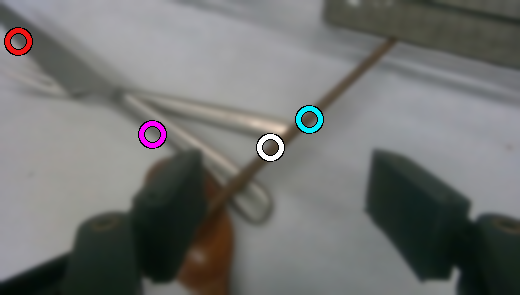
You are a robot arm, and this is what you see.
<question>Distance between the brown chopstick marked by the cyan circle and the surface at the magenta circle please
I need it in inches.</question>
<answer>3.7 inches.</answer>
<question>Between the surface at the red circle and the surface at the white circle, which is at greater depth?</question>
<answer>The surface at the red circle.</answer>
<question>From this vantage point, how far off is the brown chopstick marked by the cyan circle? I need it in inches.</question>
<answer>6.1 inches.</answer>
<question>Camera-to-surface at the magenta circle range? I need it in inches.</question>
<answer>6.4 inches.</answer>
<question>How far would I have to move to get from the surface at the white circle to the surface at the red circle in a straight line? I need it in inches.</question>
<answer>6.8 inches.</answer>
